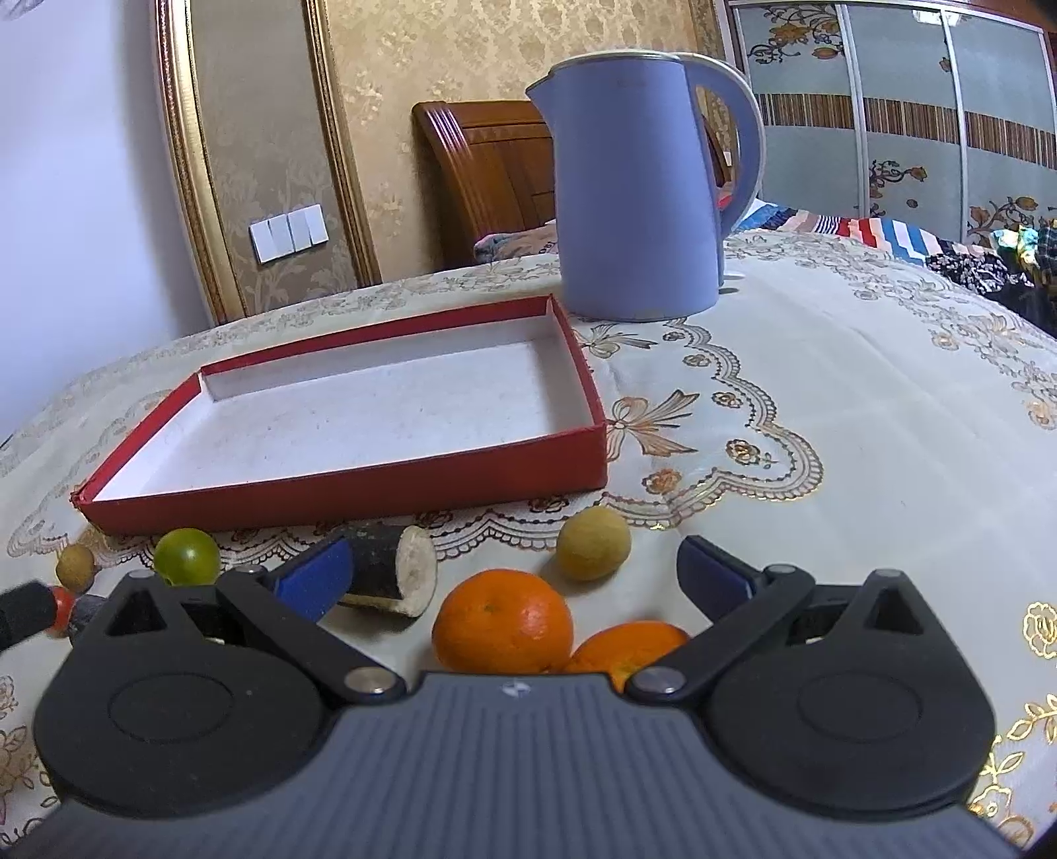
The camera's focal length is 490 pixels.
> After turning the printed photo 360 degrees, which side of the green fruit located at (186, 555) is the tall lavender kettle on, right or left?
right
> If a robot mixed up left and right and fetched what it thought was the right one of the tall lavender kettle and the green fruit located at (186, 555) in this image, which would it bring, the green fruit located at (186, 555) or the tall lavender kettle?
the green fruit
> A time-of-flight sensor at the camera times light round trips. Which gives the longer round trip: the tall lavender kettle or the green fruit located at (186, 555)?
the tall lavender kettle
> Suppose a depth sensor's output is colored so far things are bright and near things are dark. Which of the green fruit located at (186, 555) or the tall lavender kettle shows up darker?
the green fruit
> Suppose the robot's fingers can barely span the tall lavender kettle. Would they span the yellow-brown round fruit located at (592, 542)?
yes
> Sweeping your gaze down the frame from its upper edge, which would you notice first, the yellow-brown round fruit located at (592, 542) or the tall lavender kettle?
the tall lavender kettle
